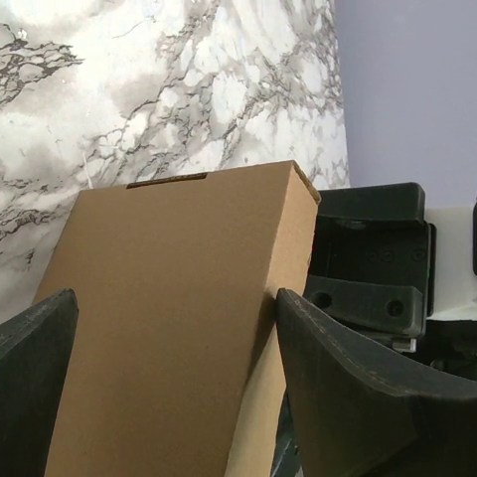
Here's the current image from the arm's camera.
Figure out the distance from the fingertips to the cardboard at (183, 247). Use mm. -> 33
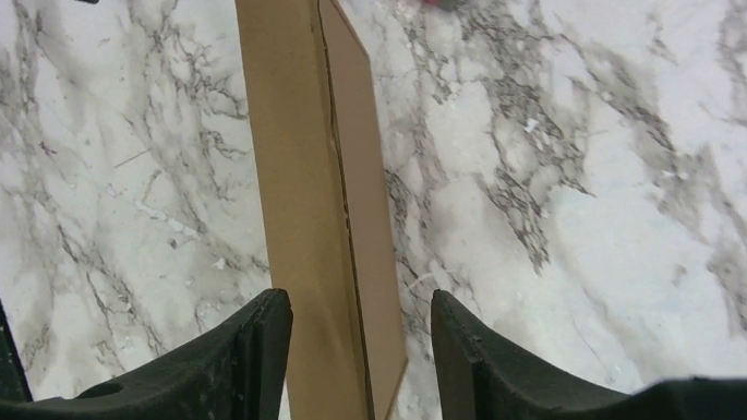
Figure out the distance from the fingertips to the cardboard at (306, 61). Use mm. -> 89
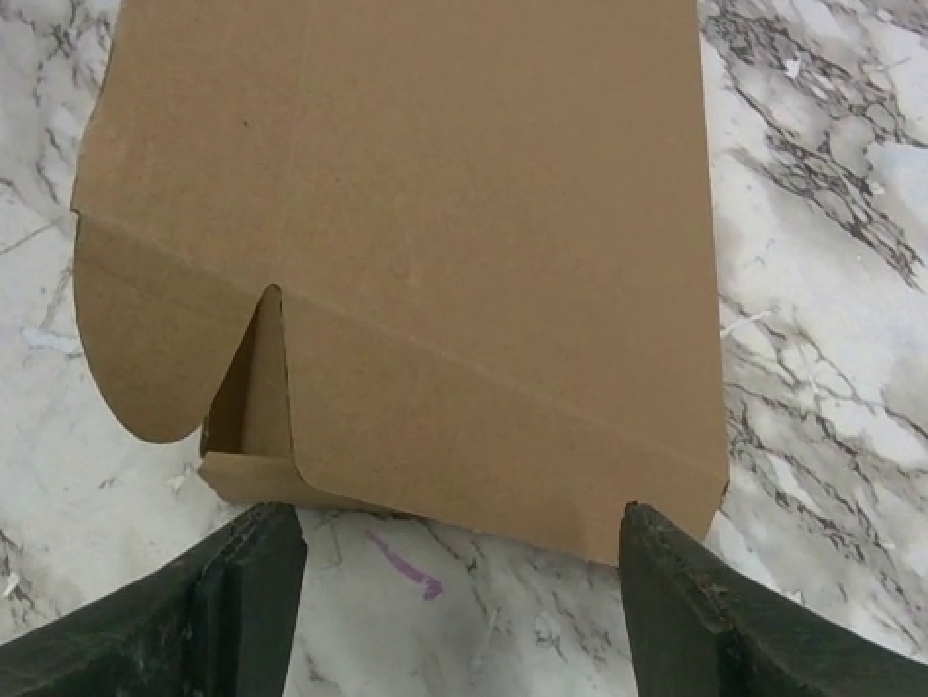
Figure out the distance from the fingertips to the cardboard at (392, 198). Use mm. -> 57
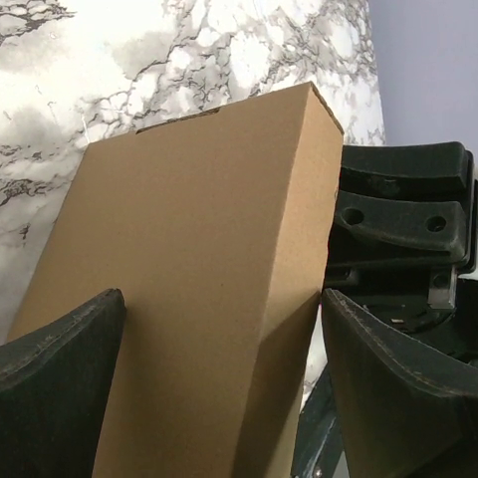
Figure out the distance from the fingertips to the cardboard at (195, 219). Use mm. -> 29
